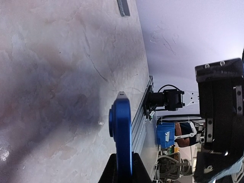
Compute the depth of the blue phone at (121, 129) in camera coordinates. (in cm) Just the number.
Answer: 6.1
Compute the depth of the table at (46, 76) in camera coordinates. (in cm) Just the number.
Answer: 11.5
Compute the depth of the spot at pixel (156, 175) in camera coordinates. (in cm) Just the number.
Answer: 73.6
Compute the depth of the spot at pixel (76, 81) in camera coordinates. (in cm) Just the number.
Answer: 16.0
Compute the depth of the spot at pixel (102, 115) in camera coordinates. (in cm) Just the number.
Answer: 21.5
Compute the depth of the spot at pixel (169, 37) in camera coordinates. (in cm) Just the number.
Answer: 63.5
